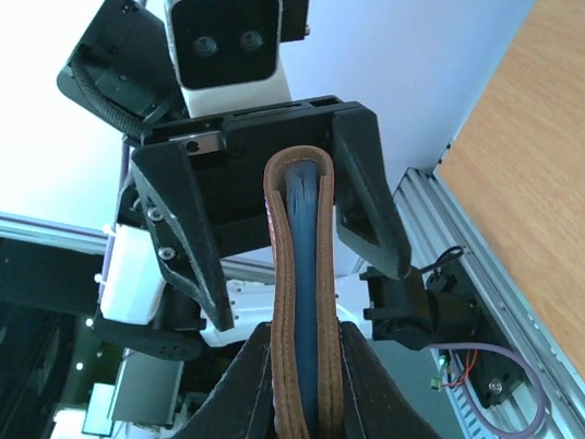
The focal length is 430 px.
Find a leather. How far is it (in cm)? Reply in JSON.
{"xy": [290, 425], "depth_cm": 6.4}
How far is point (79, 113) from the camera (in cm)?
64.3
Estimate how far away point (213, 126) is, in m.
0.199
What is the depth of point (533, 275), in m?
0.471
